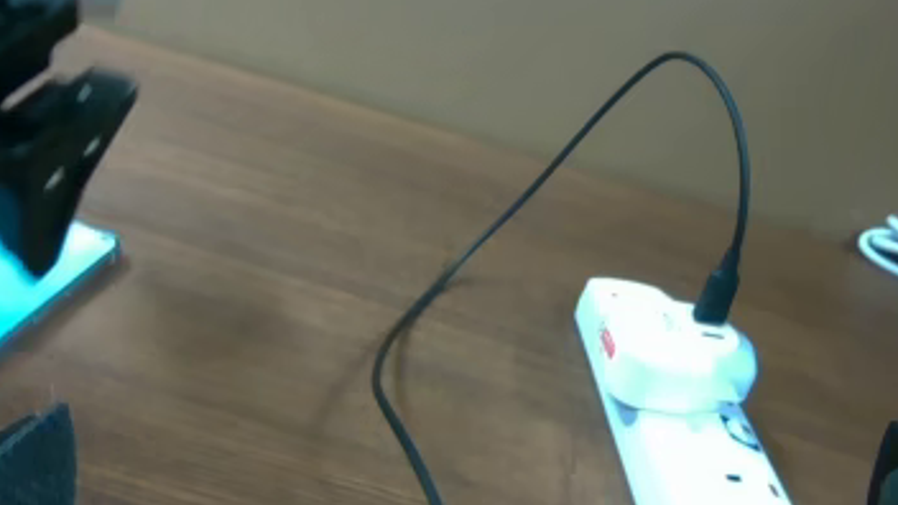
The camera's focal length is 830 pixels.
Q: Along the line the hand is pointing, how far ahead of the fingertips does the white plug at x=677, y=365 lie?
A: 21.9 centimeters ahead.
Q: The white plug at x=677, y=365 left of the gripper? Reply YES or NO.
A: NO.
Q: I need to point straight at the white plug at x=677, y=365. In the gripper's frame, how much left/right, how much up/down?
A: Shift 8.7 centimeters to the right and 16.2 centimeters down.
